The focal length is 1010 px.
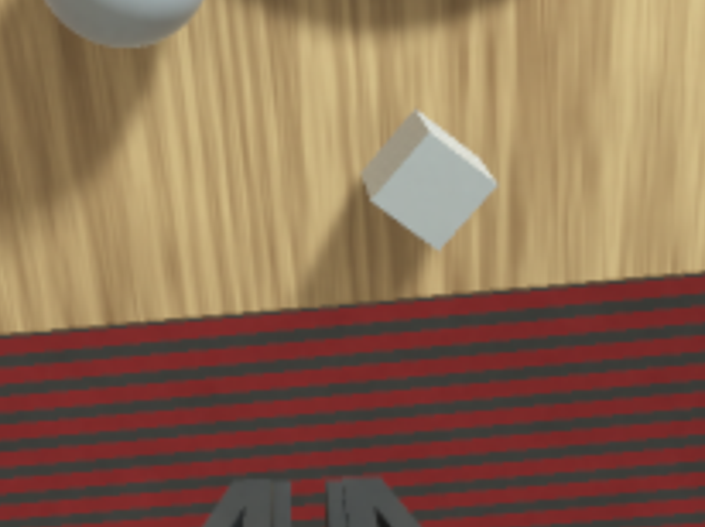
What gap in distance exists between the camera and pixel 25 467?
120.3cm

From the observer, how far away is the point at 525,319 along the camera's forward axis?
119.1 centimetres

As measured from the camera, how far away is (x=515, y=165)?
445 mm

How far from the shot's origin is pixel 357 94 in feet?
1.392

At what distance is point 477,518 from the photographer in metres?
1.295
